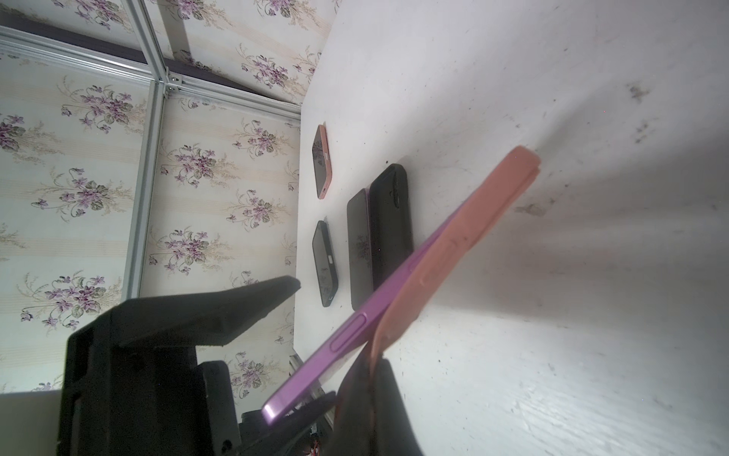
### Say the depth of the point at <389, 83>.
0.310 m

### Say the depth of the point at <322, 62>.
0.626 m

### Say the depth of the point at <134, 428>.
0.110 m

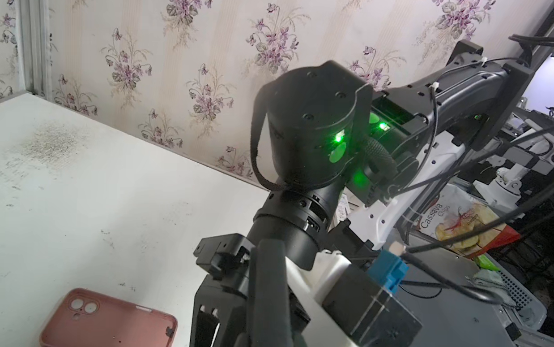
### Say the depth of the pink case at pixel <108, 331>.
0.383 m

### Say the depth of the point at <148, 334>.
0.399 m

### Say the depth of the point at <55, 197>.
0.511 m

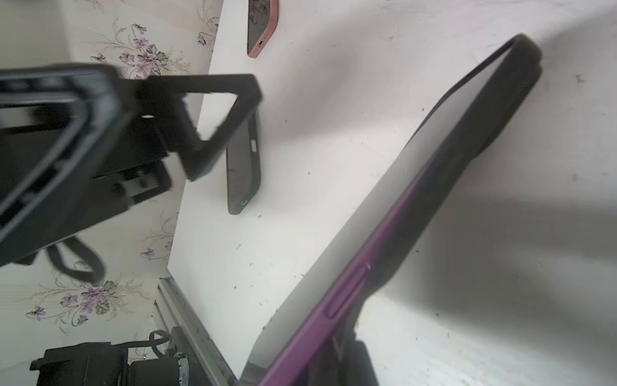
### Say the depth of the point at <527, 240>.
0.126 m

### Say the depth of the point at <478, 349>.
0.138 m

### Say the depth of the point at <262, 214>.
0.347 m

